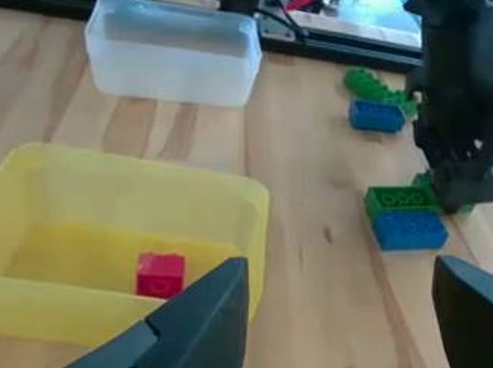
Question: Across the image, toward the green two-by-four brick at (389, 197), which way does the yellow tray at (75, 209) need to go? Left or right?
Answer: Right.

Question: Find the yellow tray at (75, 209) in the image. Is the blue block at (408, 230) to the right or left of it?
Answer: Right.

